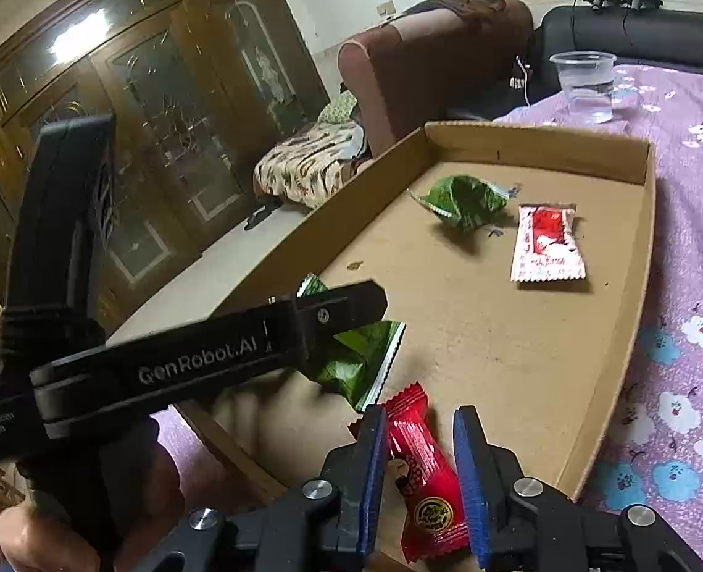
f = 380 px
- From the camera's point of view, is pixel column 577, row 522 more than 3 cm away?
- Yes.
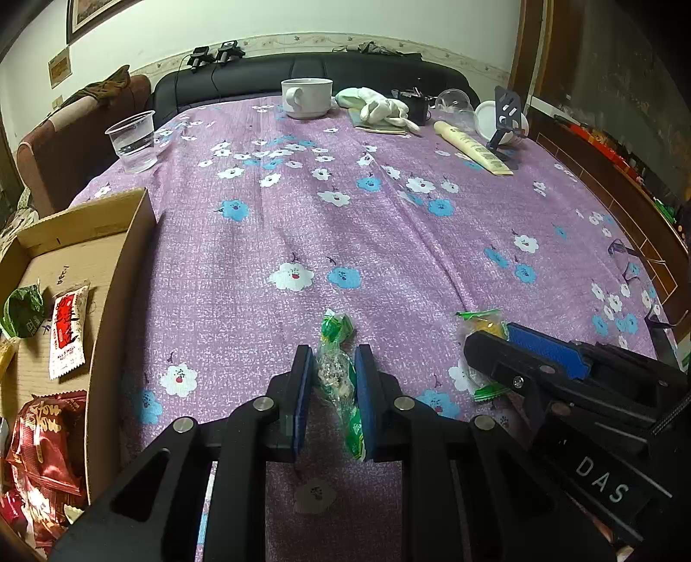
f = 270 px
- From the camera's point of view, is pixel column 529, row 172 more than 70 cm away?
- No.
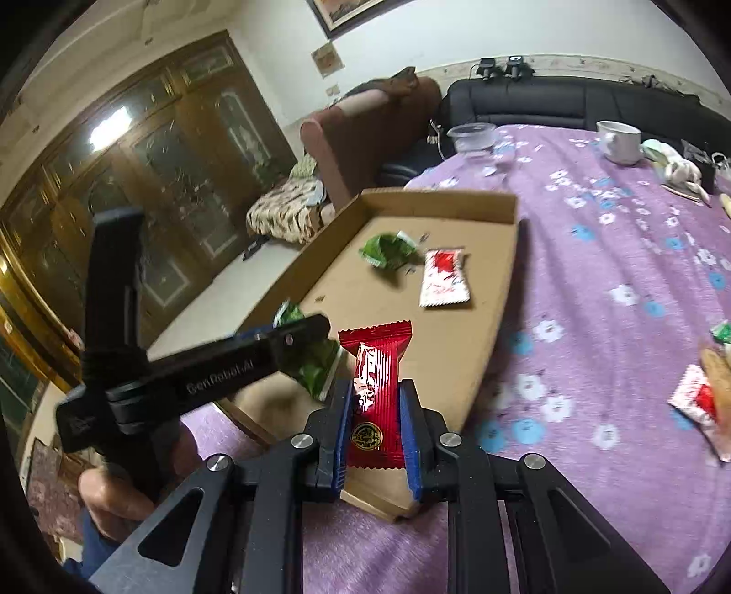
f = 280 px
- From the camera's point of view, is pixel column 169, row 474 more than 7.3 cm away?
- Yes.
